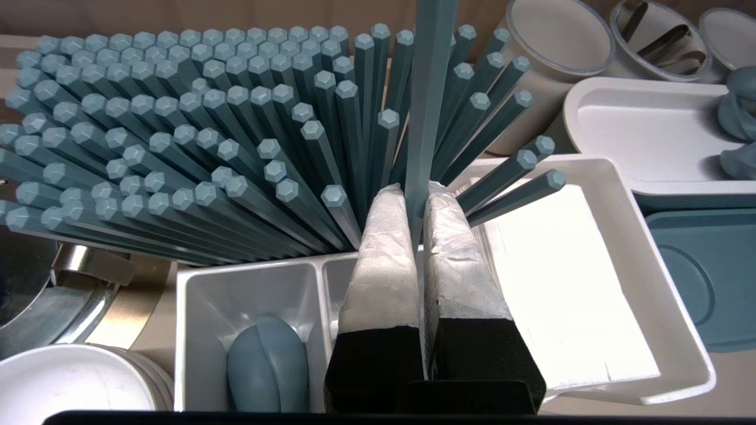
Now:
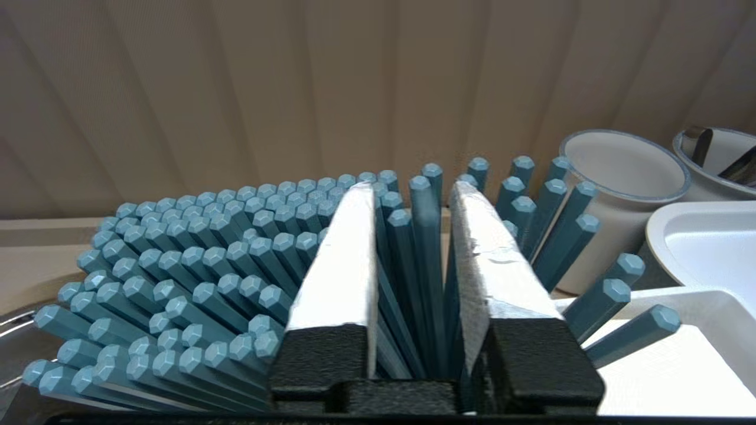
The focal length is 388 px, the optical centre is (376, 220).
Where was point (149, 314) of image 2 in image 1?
[103, 161]
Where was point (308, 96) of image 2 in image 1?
out of view
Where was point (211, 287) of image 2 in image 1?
[167, 137]
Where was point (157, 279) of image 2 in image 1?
[105, 126]
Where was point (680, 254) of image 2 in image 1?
[586, 124]
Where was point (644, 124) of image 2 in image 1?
out of view
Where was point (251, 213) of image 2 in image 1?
[200, 63]
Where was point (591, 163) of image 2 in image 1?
[533, 26]
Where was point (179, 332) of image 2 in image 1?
[141, 178]
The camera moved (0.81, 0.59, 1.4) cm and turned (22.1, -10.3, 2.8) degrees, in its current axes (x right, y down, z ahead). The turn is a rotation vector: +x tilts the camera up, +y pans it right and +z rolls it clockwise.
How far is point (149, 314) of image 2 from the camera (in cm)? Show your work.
Match in image 1: (103, 161)
Lens distortion: small
With the camera's turn undone = (103, 161) rotated by (-22.1, 10.3, -2.8) degrees = (194, 322)
Shift in x = 194 - 149 = 45 px
Pixels from centre = 194 - 376 = -182 px
Depth = (focal length * move right - pixels from centre * move ahead) / shift = (388 * 0.81 - (-182) * 1.4) / 45 = (314.28 - (-254.8)) / 45 = 569.08 / 45 = 12.6 cm
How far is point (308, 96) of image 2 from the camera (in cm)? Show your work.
Match in image 1: out of view, so can't triangulate
Estimated depth: about 36.5 cm
